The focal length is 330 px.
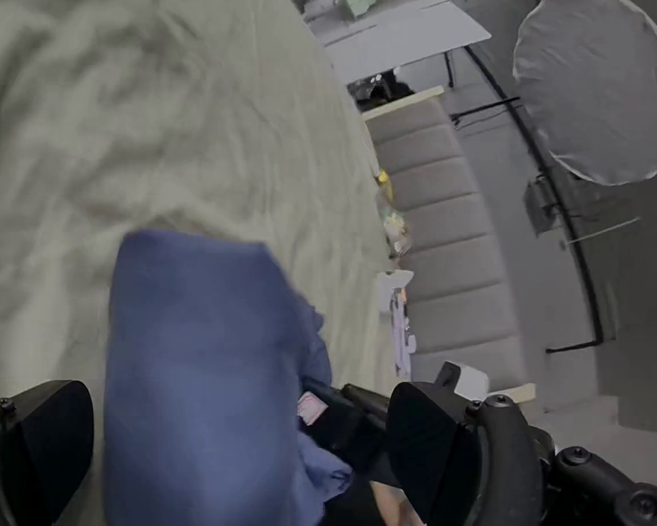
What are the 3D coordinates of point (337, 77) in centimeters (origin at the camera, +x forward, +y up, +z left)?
(99.6, 61.8, -5.9)

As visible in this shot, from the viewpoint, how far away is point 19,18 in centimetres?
6.2

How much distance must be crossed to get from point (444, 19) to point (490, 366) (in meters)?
3.212

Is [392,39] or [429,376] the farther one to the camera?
[392,39]

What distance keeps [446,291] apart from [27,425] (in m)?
1.060

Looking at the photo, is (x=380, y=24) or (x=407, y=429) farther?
(x=380, y=24)

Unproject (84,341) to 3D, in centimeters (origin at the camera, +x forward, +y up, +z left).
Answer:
(9.0, -3.0, 8.3)

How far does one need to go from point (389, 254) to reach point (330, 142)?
0.478 metres

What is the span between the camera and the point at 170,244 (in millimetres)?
131

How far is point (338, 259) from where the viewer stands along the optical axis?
1.418ft

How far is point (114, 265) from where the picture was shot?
109 millimetres

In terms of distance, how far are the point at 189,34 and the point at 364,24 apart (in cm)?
375.2

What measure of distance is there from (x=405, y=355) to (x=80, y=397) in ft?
2.999

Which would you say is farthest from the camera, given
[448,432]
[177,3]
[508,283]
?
[508,283]

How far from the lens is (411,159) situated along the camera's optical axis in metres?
1.183

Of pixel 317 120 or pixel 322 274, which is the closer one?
pixel 322 274

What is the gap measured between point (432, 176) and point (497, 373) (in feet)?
2.255

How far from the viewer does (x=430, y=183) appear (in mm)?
1127

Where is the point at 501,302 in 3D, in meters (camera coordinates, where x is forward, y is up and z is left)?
(0.948, -0.127, -0.544)

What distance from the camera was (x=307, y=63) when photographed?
58.7 centimetres

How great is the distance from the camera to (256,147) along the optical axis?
0.257 metres

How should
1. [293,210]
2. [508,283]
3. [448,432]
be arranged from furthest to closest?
[508,283]
[293,210]
[448,432]

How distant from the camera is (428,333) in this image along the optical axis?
0.998 m
